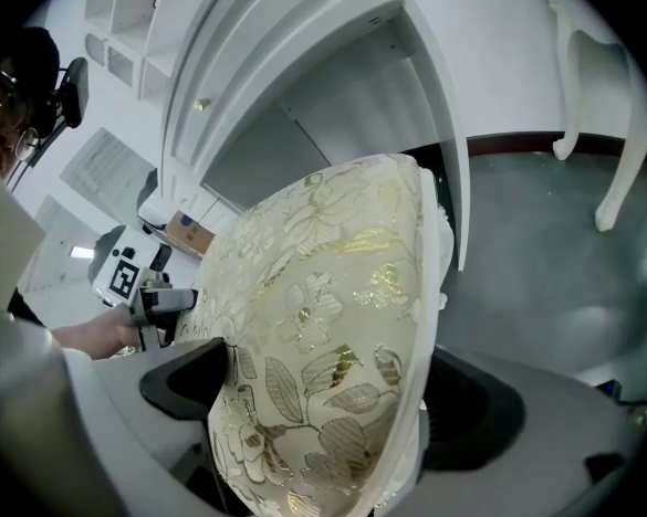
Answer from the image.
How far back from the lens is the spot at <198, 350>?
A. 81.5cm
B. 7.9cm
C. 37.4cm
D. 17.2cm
B.
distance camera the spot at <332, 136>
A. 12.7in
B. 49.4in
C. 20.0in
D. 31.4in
D.
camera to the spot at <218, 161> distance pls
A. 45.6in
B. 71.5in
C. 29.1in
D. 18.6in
D.
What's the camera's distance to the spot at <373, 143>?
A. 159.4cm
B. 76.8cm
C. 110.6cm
B.
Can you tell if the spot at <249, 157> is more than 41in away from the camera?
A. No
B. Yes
A.
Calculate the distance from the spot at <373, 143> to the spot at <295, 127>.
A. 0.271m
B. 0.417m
B.
